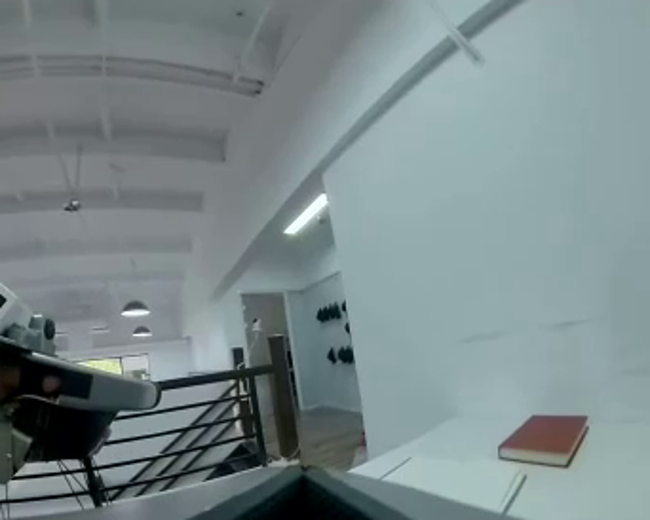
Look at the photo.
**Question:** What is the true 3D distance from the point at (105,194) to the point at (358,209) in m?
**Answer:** 3.97

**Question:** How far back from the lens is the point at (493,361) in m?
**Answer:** 0.83

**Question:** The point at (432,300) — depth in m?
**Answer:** 1.07

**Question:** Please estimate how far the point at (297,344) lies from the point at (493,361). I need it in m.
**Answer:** 4.31

